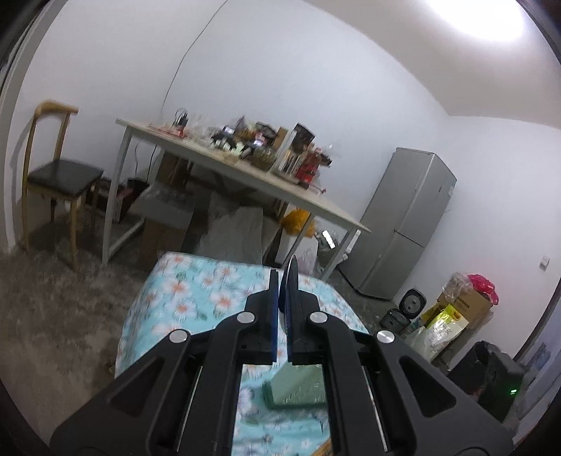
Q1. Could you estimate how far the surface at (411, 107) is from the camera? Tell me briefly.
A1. Around 2.14 m.

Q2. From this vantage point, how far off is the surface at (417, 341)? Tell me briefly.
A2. Maybe 1.09 m.

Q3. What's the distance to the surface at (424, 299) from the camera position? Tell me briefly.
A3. Approximately 1.53 m.

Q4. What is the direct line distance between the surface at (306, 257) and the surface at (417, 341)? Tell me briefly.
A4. Approximately 1.10 m.

